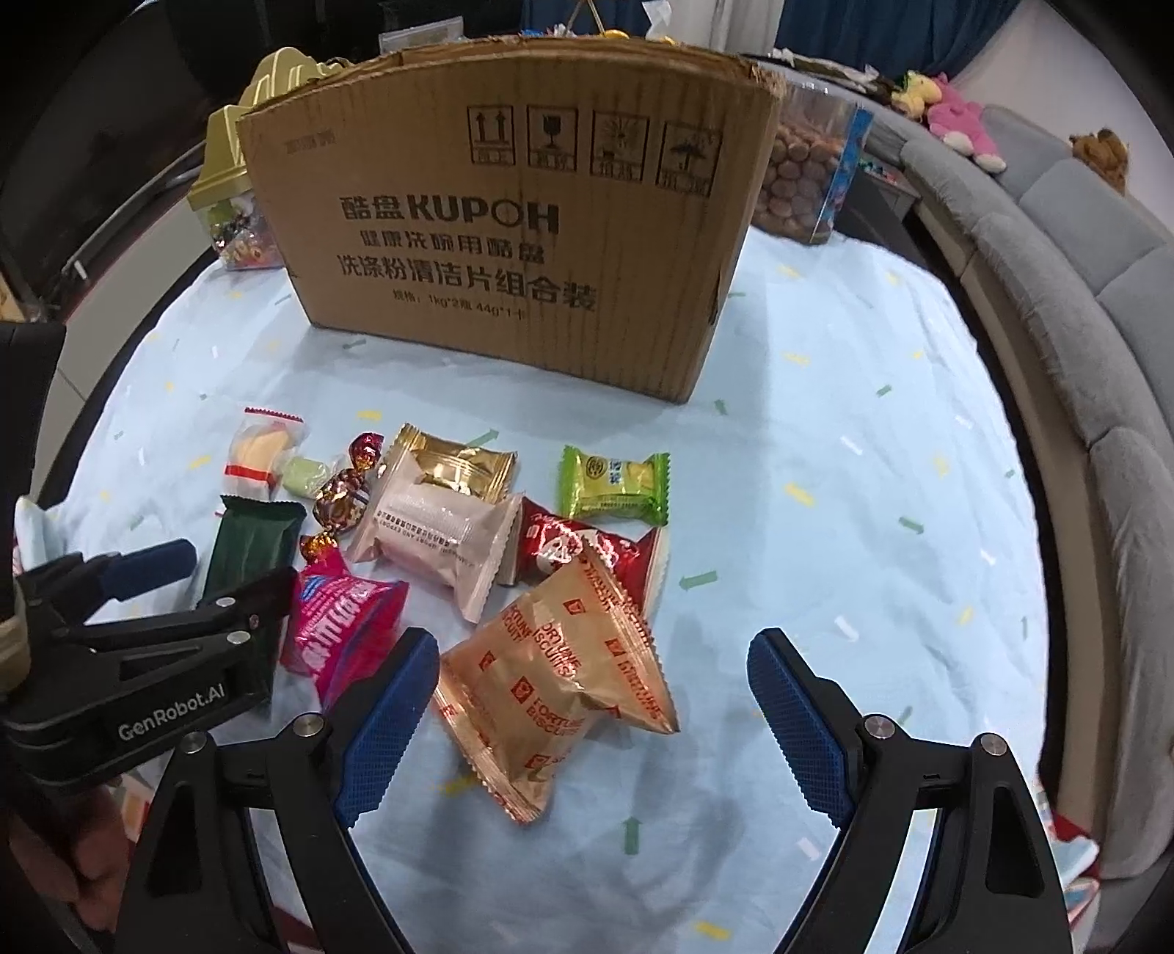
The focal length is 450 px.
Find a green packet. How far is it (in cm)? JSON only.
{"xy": [593, 485], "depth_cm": 17.9}
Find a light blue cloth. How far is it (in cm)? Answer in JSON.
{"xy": [850, 488], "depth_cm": 19.5}
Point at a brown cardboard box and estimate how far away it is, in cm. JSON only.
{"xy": [548, 203], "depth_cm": 13.1}
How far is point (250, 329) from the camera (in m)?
0.235
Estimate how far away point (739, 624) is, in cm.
16.5
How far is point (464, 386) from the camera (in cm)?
21.1
